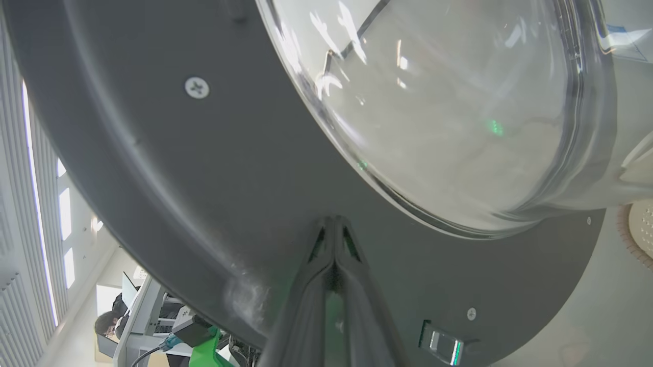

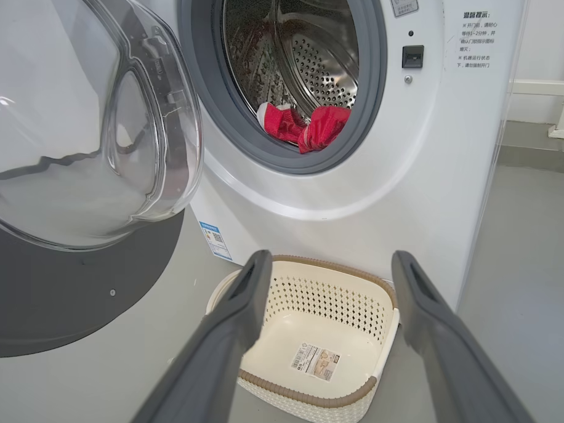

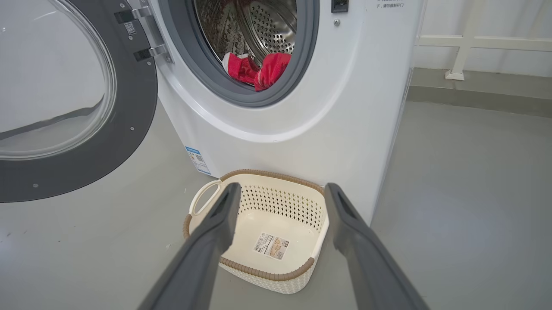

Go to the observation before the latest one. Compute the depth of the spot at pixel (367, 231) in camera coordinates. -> 0.453 m
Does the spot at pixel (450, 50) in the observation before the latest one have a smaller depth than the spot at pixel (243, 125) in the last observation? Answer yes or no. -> yes
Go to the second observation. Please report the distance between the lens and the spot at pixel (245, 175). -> 0.584 m
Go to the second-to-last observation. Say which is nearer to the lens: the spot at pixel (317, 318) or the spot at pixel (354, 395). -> the spot at pixel (354, 395)
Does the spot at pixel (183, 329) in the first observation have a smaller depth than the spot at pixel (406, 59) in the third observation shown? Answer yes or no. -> no
